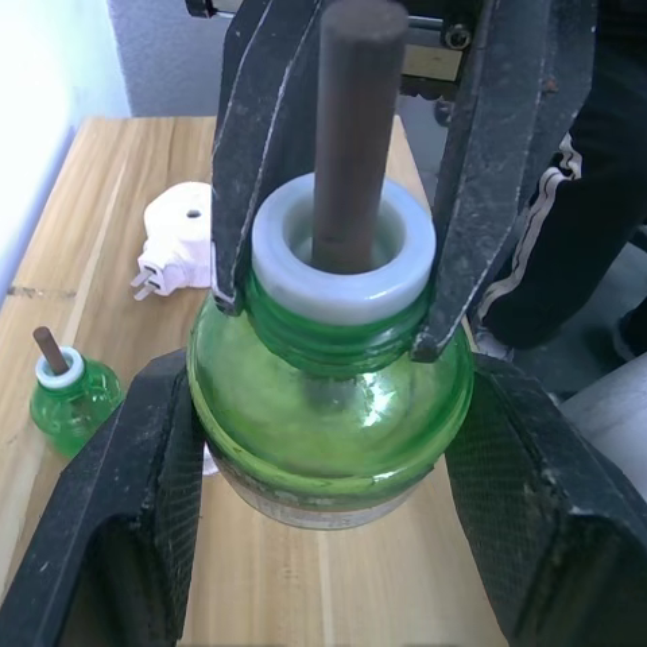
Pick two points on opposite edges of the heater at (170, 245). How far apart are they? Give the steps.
Actual size ≈ 6.8 cm
Opposite edges: (169, 188), (172, 292)
Size in pixels = √((172 − 169)² + (292 − 188)²) = 104 px
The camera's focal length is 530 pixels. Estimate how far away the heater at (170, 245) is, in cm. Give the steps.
Distance = focal length × actual size ÷ size in pixels = 530 × 6.8 ÷ 104 = 34.7 cm
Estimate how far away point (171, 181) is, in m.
0.42
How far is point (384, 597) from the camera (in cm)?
21.5
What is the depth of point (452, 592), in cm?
21.5
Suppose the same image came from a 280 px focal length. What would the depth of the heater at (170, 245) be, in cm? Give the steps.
Distance = focal length × actual size ÷ size in pixels = 280 × 6.8 ÷ 104 = 18.3 cm
